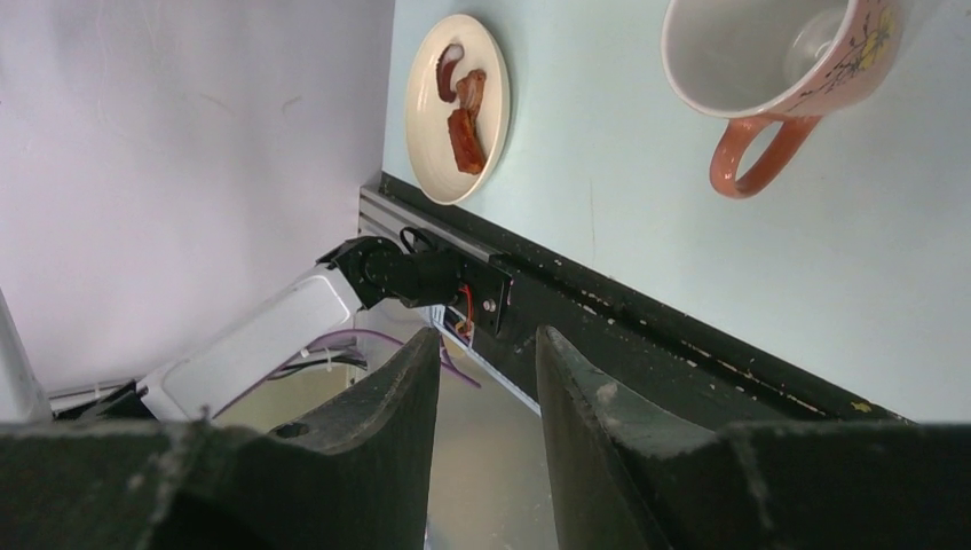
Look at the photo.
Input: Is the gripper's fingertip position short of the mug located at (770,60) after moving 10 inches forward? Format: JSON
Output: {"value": false}
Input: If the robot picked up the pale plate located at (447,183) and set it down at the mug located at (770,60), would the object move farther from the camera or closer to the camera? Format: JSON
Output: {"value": "closer"}
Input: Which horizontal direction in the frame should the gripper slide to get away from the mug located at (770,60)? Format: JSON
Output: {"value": "left"}
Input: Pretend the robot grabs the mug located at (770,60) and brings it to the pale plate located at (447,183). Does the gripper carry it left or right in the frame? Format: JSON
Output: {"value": "left"}
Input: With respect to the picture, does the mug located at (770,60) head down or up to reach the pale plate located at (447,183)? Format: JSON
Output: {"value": "down"}
